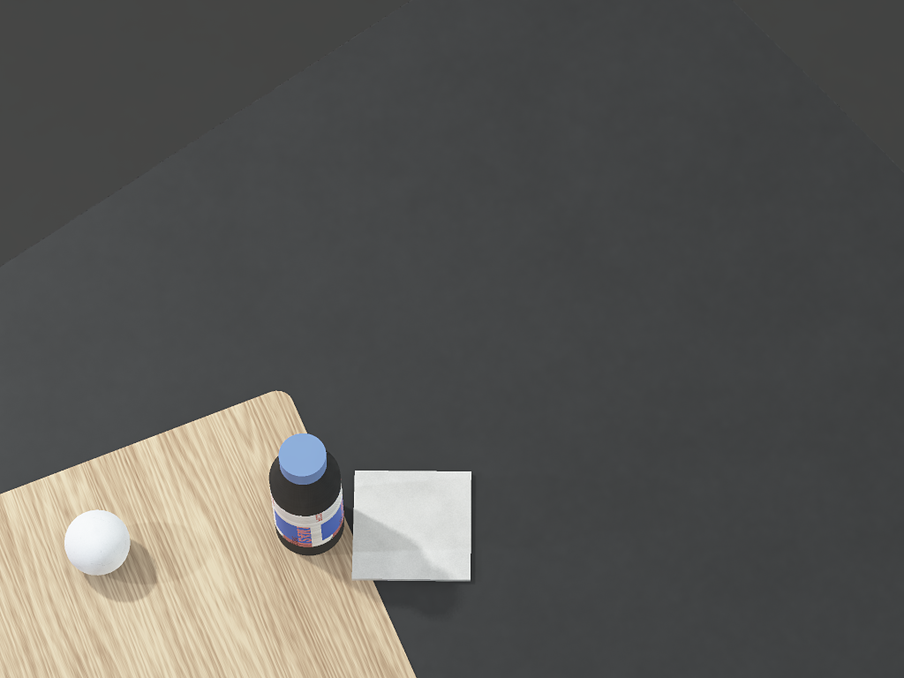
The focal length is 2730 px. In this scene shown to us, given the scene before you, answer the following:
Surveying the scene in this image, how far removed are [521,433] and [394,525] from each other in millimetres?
110

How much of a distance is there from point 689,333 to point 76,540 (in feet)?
1.46

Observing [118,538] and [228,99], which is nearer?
[118,538]

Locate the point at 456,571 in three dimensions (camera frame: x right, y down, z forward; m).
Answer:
(0.003, 0.154, 1.802)

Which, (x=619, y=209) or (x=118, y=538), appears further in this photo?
(x=619, y=209)

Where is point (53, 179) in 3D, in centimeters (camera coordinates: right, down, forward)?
(-41.6, -16.6, 284.9)

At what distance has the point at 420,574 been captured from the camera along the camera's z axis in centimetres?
180.1

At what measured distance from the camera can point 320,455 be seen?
5.652 feet

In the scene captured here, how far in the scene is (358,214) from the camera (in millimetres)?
1931

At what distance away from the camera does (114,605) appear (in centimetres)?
179.3

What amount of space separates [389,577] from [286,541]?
0.07 meters

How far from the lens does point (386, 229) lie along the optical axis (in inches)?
75.79

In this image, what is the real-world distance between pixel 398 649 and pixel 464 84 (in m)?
0.44

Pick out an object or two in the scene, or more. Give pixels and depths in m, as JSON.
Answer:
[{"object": "tile", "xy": [411, 525], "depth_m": 1.817}, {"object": "ball", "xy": [97, 542], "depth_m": 1.769}]

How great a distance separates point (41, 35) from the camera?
2931mm

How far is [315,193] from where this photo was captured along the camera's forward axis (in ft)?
6.36

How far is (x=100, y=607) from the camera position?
1793mm

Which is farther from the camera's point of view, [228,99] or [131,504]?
[228,99]
